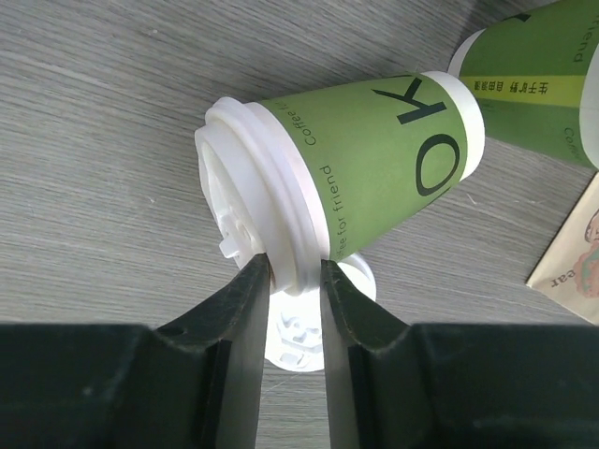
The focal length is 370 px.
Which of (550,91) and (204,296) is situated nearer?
(550,91)

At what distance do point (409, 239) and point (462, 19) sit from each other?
0.139 metres

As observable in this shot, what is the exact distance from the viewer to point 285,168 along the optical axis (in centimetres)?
12.5

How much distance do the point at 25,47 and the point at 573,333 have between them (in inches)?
8.17

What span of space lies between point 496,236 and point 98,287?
0.275m

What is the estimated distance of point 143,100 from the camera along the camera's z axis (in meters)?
0.177

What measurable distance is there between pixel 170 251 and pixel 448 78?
0.556 ft

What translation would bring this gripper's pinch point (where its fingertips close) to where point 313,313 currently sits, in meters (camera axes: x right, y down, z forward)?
(0.010, 0.036, 0.071)

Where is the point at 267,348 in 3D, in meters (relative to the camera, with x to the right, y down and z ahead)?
(-0.020, 0.074, 0.219)

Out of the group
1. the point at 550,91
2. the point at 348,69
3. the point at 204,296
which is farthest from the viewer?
the point at 204,296

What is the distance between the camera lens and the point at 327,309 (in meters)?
0.106

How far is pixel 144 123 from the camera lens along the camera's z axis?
0.180m

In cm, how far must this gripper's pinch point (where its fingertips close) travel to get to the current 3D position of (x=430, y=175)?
7.1

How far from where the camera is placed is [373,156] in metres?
0.140

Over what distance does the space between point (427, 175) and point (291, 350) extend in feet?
0.436

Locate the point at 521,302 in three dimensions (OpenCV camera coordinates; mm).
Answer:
(193, 69, 318)

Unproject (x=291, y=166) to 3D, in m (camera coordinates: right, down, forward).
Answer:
(-0.003, -0.020, 0.126)

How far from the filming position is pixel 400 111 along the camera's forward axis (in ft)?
0.493

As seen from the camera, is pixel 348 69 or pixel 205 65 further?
pixel 348 69

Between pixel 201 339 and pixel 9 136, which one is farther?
pixel 9 136

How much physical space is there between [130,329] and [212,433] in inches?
1.65

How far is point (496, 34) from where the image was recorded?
0.190 meters

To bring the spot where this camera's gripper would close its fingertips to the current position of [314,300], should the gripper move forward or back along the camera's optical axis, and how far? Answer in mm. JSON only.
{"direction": "forward", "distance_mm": 66}

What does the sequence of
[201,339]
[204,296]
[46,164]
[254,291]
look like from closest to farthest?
[201,339] → [254,291] → [46,164] → [204,296]

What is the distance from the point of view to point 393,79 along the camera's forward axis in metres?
0.166

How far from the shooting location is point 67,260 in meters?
0.191

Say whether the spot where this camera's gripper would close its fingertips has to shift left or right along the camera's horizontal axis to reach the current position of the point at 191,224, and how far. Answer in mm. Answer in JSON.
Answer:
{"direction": "left", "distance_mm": 58}
